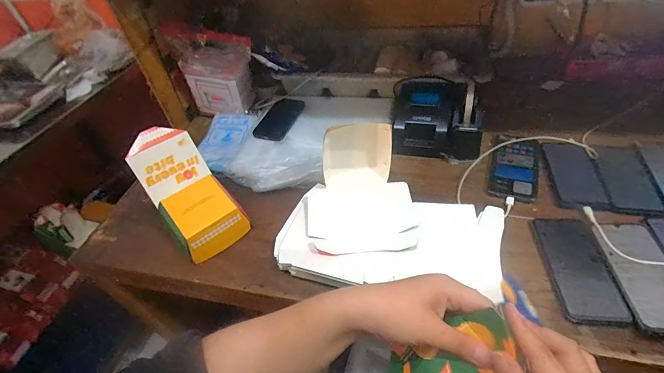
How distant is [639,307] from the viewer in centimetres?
41.6

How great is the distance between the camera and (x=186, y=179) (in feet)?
1.926

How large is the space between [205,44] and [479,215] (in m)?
0.594

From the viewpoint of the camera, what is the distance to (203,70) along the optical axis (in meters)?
0.697

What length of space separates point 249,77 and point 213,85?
0.266 feet

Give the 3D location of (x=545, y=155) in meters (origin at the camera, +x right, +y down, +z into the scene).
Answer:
(0.392, -0.058, 0.616)

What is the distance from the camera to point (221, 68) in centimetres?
70.5

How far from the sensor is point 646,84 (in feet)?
2.377

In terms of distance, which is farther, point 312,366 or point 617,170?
point 617,170

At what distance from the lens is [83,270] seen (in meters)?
0.588

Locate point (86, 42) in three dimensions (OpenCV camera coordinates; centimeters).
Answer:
(-68.8, -40.4, 94.0)

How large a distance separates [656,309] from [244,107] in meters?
0.784

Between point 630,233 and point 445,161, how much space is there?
0.295 metres

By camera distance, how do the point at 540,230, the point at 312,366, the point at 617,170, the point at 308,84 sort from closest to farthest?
the point at 312,366 < the point at 540,230 < the point at 617,170 < the point at 308,84

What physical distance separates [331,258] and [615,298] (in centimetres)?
37.2

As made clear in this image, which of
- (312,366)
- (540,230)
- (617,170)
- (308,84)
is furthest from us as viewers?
(308,84)

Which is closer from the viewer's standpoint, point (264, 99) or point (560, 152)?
point (560, 152)

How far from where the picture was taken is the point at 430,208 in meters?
0.539

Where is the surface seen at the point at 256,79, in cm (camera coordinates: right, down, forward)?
(-16.9, -24.0, 74.8)

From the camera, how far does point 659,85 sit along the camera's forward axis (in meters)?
0.711

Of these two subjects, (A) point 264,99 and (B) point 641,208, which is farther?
(A) point 264,99

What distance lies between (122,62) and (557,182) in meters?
1.209

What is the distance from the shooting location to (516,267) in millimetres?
477
